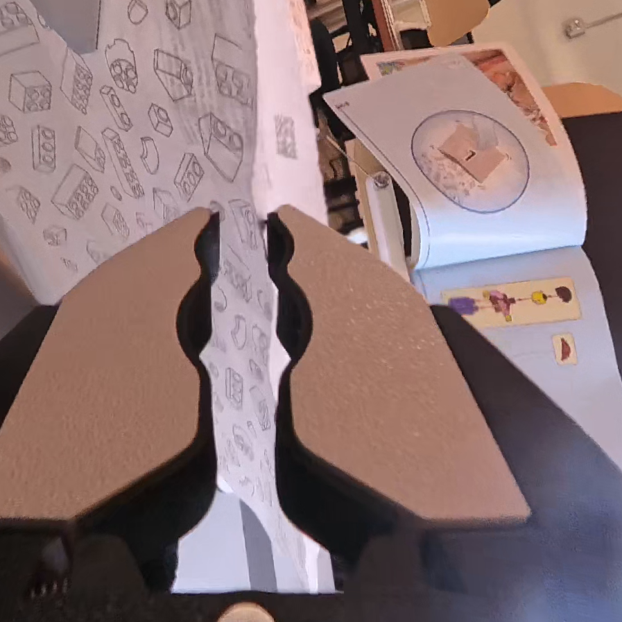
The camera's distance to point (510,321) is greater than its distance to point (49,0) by 26.7 cm.
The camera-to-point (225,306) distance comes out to 17.6 cm.
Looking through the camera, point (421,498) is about 7.0 cm away.
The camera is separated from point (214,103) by 14.7 cm.
